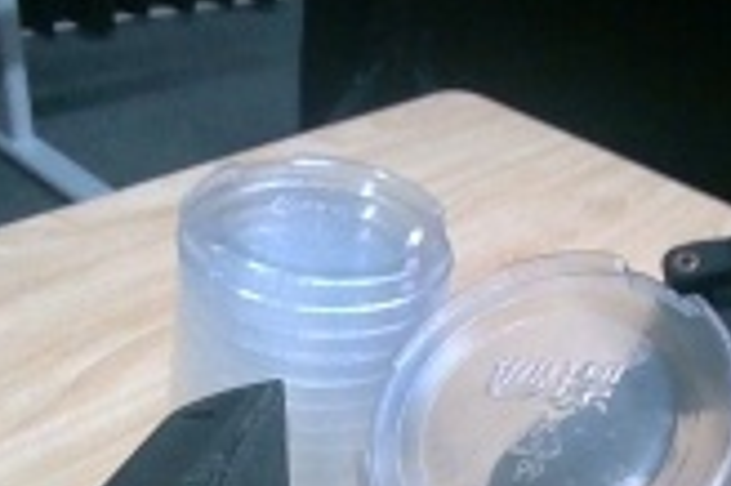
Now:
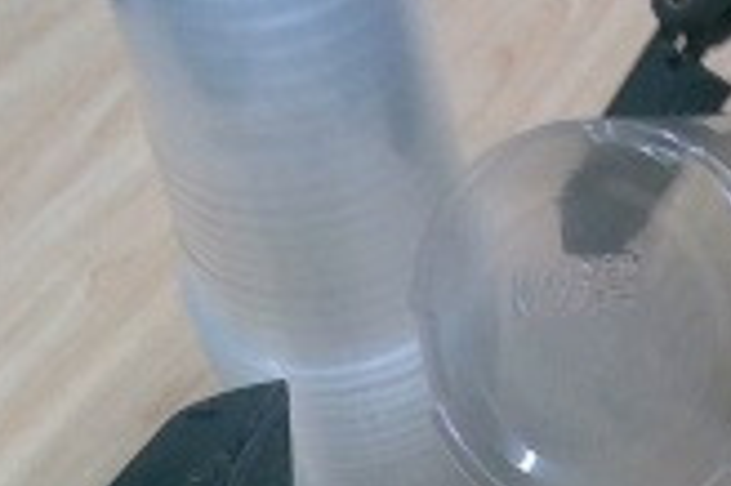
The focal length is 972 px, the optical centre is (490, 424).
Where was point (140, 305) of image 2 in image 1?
out of view
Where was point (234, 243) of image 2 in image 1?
out of view
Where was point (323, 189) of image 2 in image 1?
out of view
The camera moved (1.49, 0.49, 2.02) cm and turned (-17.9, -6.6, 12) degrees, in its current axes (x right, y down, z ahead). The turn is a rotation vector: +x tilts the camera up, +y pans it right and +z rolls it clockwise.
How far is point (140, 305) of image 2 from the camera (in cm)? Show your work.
Match in image 1: out of view, so can't triangulate
Depth by eye ≈ 33.4 cm
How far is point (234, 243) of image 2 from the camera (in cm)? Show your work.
Match in image 1: out of view, so can't triangulate
Depth by eye ≈ 17.9 cm
